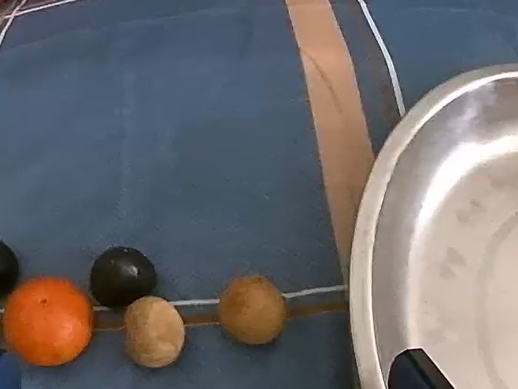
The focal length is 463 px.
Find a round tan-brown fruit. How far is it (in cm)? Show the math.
Pixel: (155, 331)
Opposite edges: (153, 296), (153, 367)
Size in pixels = 367 - 296 = 71 px
True size ≈ 2.6 cm
Distance = focal length * true size / size in pixels = 463 * 2.6 / 71 = 17.0 cm
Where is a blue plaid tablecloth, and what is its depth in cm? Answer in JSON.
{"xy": [173, 126], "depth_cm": 21.8}
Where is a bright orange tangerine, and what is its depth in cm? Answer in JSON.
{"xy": [46, 321], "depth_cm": 16.0}
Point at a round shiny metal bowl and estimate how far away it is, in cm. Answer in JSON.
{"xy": [490, 278], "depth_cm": 16.5}
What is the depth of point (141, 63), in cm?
24.1
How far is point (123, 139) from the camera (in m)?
0.221
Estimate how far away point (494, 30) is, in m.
0.219
